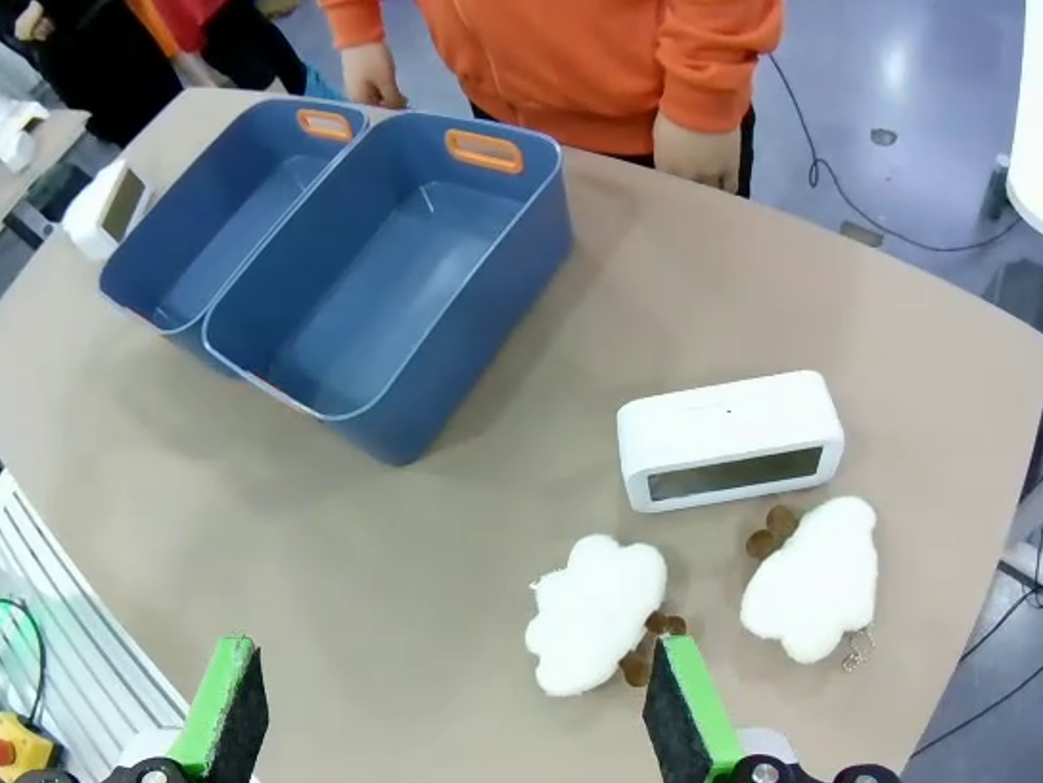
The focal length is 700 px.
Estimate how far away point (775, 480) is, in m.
0.410
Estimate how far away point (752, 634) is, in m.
0.390
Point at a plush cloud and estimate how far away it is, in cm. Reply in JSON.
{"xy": [810, 595], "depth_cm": 35.1}
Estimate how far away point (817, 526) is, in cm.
36.8
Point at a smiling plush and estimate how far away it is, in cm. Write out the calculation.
Location: (597, 601)
Opposite edges: (537, 665), (655, 547)
Apparent size = sqrt((655 - 537)^2 + (665 - 547)^2) = 167 px
Physical size ≈ 10.1 cm
Depth = focal length * physical size / apparent size = 700 * 10.1 / 167 = 42.3 cm
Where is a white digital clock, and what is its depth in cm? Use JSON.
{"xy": [764, 436], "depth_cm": 36.8}
